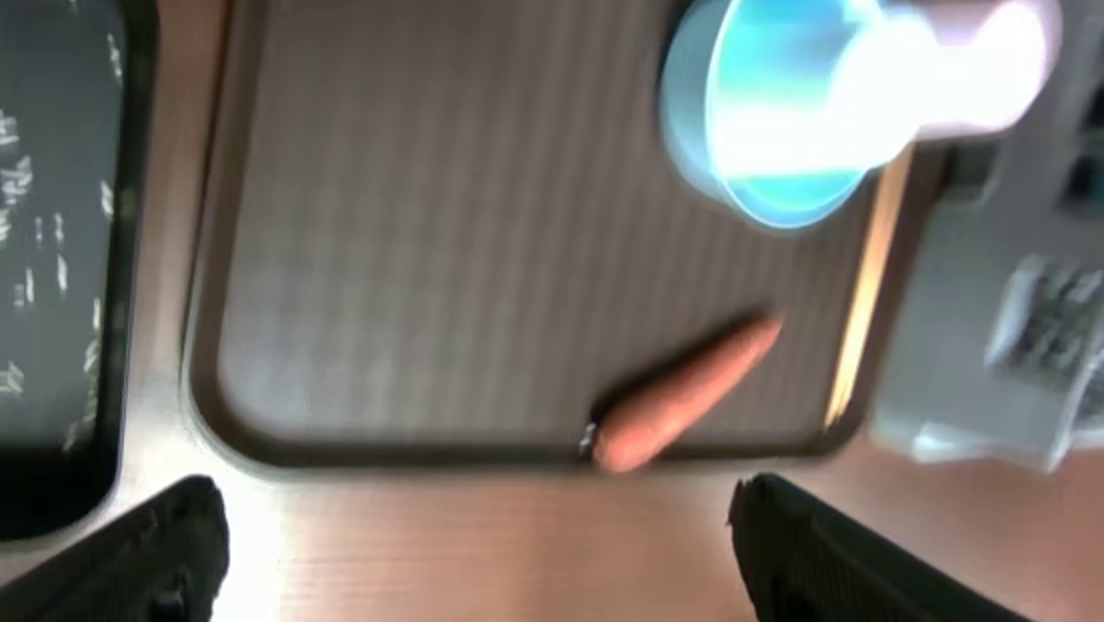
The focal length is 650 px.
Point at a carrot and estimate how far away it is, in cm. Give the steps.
Location: (665, 409)
Edges: (675, 373), (705, 410)
Span in the image = √((705 − 675)² + (410 − 373)²) = 48 px
Physical span ≈ 2.4 cm
Depth = focal length × physical span / span in the image = 650 × 2.4 / 48 = 32.5 cm
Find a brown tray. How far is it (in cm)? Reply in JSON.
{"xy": [465, 259], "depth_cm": 28.5}
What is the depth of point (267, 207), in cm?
24.6
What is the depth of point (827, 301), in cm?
39.4
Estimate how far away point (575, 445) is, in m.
0.333
